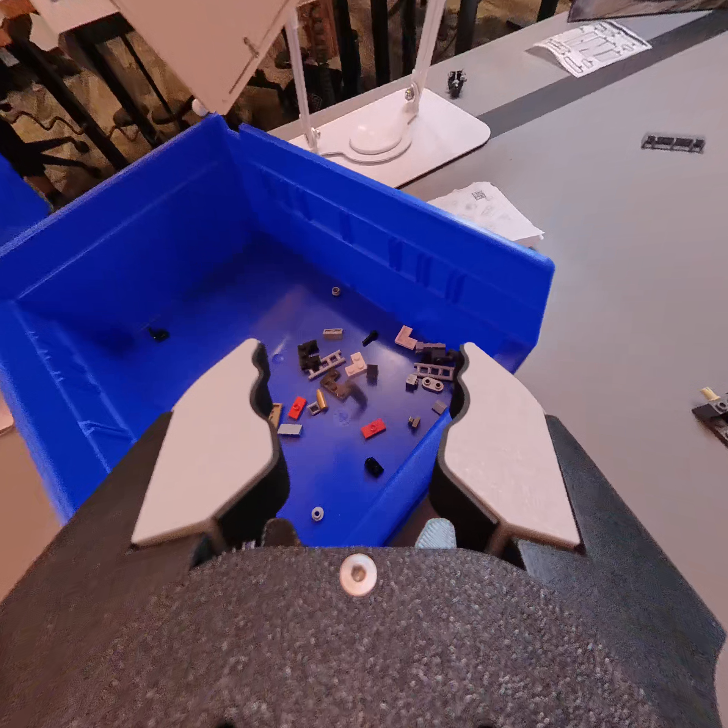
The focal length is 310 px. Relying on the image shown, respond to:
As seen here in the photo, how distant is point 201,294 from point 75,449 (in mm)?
188

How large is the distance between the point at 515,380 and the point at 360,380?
145mm

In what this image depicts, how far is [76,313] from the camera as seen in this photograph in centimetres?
24.3

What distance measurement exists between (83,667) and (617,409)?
26.3 centimetres

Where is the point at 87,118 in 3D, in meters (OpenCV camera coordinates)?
(-1.182, -1.046, 1.303)

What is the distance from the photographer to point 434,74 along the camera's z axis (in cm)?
42.4

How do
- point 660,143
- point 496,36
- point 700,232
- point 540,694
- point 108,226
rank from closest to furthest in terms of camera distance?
point 540,694 → point 108,226 → point 700,232 → point 660,143 → point 496,36

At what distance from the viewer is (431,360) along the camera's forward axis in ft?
0.759

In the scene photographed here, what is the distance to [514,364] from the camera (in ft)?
0.571

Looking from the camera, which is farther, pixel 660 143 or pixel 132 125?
pixel 132 125

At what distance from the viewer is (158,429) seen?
0.079 metres

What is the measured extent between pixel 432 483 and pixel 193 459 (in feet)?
0.191

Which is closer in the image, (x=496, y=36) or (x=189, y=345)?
(x=189, y=345)

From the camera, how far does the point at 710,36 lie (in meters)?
0.375

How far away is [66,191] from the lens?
1.718 m

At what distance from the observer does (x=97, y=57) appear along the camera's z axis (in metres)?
1.189

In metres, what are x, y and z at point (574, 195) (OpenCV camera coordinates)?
(0.201, -0.161, 0.291)

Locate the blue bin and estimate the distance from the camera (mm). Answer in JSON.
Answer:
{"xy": [394, 232], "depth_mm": 191}
